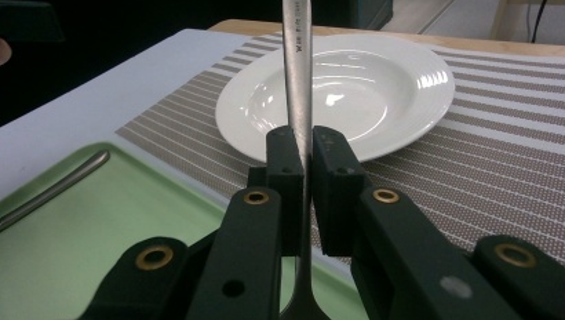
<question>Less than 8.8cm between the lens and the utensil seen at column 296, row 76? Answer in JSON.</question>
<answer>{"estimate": false}</answer>
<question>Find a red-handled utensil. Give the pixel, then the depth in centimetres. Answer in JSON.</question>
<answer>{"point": null, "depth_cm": null}</answer>
